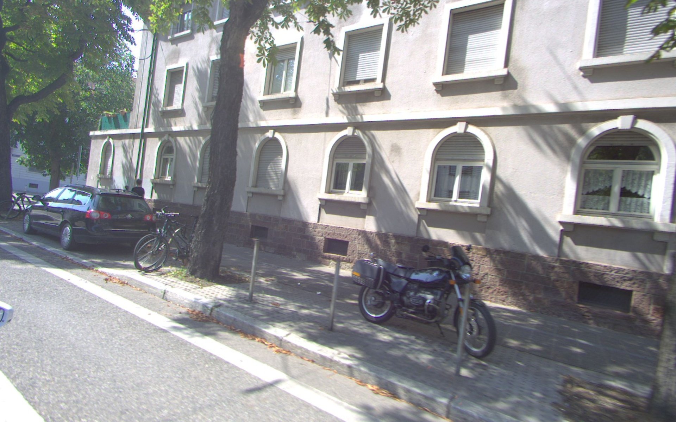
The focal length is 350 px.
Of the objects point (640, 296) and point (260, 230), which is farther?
point (260, 230)

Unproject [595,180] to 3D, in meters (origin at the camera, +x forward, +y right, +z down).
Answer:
(6.92, 5.10, -0.76)

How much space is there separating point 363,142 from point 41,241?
8.51 m

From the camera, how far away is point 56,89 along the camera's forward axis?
1350 centimetres

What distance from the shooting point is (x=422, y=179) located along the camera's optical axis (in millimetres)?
8593

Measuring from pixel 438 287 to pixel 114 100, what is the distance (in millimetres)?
27623

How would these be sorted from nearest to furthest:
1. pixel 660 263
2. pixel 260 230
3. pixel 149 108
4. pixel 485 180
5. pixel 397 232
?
pixel 660 263
pixel 485 180
pixel 397 232
pixel 260 230
pixel 149 108

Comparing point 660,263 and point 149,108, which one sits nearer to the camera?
point 660,263

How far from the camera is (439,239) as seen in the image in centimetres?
823

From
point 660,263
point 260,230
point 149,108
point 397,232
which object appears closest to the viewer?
point 660,263

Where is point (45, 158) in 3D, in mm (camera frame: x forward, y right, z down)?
(26642, -22513, -4599)

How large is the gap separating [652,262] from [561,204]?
1.72 metres

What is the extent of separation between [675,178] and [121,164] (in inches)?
774

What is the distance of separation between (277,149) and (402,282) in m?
7.86

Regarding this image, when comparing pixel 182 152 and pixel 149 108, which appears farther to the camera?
pixel 149 108

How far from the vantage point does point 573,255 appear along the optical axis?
22.5 feet

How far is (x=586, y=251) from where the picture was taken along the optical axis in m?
6.76

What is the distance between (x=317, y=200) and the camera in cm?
1030

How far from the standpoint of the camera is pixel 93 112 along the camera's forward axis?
25.1 metres

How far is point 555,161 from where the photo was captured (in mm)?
7069

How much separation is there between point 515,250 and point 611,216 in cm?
178

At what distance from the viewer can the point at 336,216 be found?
9.92 metres

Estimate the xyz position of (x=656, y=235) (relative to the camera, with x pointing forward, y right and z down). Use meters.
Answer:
(6.18, 5.65, 0.25)
